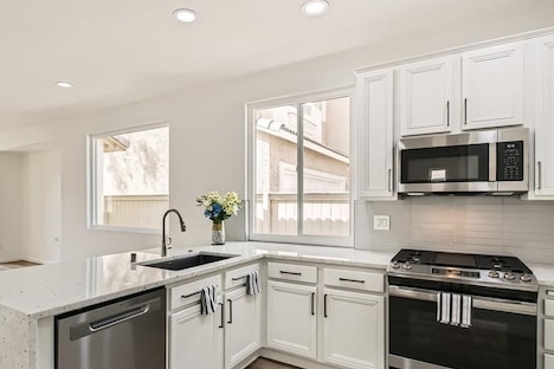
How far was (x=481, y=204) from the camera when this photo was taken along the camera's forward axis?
109 inches

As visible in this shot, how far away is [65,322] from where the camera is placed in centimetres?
139

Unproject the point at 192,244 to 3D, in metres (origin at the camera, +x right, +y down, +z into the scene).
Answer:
(-0.95, 0.67, 3.88)

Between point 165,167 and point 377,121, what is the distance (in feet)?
9.06

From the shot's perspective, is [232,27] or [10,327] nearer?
[10,327]

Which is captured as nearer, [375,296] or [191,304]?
[191,304]

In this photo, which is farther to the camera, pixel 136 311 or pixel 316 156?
pixel 316 156

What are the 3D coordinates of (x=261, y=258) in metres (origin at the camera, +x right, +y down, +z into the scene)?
(-0.14, 0.59, 2.85)

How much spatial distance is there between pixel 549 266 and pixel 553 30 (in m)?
1.47

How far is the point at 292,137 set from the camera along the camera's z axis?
367cm

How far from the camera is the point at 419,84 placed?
8.90ft

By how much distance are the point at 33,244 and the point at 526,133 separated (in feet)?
25.5

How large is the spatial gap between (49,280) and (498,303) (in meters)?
2.48

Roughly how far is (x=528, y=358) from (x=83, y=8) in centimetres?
351

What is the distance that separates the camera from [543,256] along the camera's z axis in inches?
102

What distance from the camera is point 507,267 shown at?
91.9 inches

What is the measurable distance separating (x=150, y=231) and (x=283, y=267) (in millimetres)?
2398

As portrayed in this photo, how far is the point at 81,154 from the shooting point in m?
5.11

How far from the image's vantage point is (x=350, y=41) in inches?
123

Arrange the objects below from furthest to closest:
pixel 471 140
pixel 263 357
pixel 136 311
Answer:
pixel 263 357
pixel 471 140
pixel 136 311

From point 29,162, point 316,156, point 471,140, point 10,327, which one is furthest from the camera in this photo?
point 29,162

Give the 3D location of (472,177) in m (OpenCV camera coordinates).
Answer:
(1.26, -0.04, 2.49)

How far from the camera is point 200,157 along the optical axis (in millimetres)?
4049
